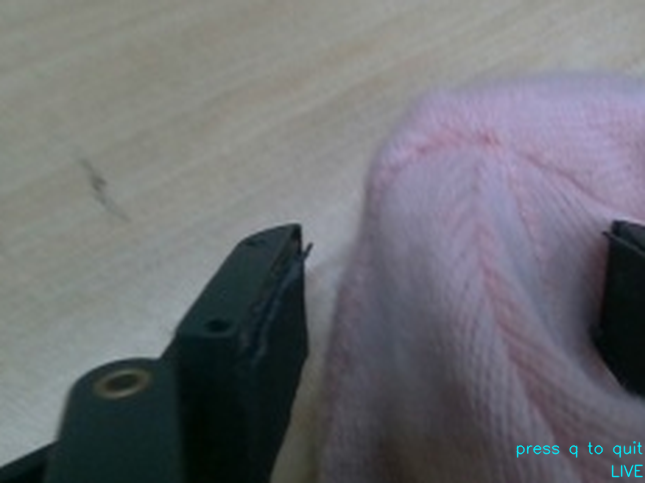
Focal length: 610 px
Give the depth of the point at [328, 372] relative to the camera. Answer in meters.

About 0.097 m.

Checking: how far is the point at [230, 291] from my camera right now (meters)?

About 0.081 m.

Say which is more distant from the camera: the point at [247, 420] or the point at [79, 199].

The point at [79, 199].

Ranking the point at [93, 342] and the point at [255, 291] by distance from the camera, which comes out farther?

The point at [93, 342].

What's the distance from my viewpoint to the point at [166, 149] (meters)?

About 0.133 m.

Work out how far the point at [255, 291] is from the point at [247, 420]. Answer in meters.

About 0.016 m.

